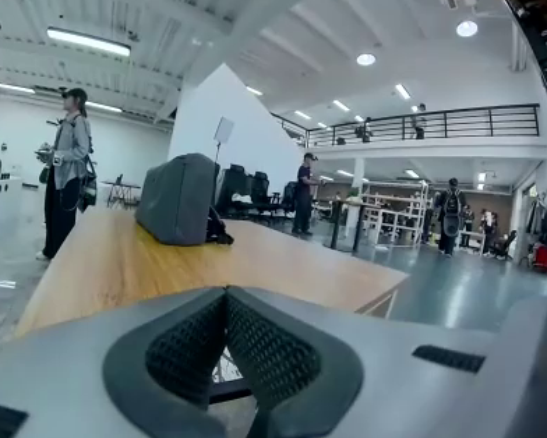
How far does the camera sit from the point at (98, 233)? Report lengths in feet.
Estimated at 1.7 feet.

Let me know how far beyond the point at (184, 96) the point at (148, 92) sits along the viewing direction. Report lengths in feet.
The point at (148, 92) is 1.8 feet farther back.

Depth-wise, which is further back, the point at (292, 158) or the point at (155, 41)?
The point at (292, 158) sits farther back.

How far is the point at (148, 92) located from the point at (292, 158)? Report lengths in feet.
Straight line: 12.3 feet.

Where along the depth axis is the point at (163, 136), counting from the camera? Report lengths in feet.
Around 14.2 feet.

What's the depth of the point at (223, 147) in this frame? Report lengths in feet.
The depth is 12.4 feet.

Now find how far the point at (98, 233) is from the point at (163, 136). Report lengths in feet.
That's roughly 15.7 feet.

